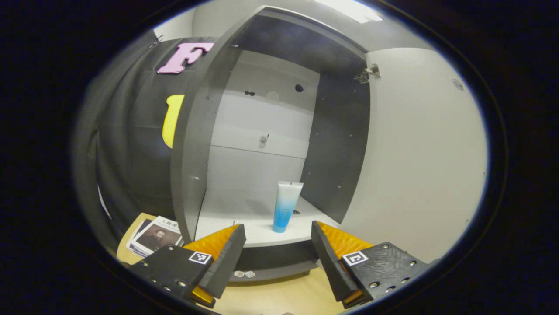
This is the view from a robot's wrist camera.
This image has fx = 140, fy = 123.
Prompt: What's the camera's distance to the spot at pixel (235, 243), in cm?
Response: around 10.6 cm

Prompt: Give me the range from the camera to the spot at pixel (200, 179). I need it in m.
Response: around 0.286 m

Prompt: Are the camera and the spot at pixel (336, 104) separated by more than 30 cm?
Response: yes

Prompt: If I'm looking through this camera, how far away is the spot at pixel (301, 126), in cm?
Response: around 52.7 cm

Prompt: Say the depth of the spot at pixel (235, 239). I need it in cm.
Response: around 10.6 cm

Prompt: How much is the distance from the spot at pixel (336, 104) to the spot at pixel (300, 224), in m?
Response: around 0.439 m

